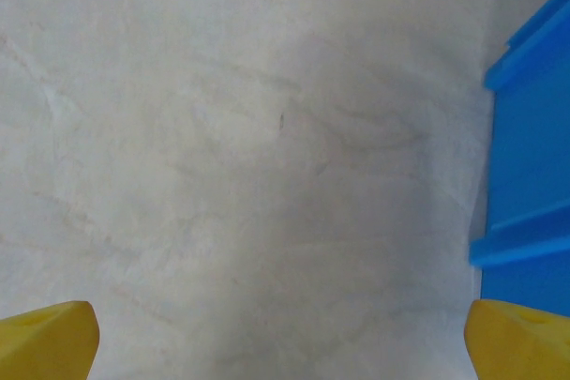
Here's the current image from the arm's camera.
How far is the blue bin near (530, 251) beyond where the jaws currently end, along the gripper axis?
3 in
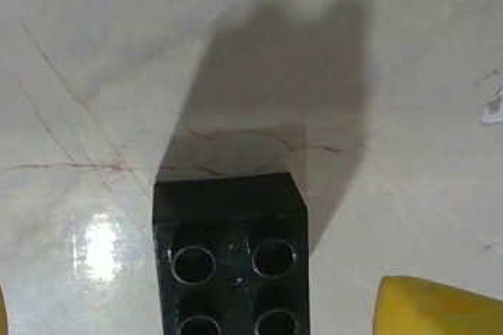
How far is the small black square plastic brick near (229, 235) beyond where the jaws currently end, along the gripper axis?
1 in
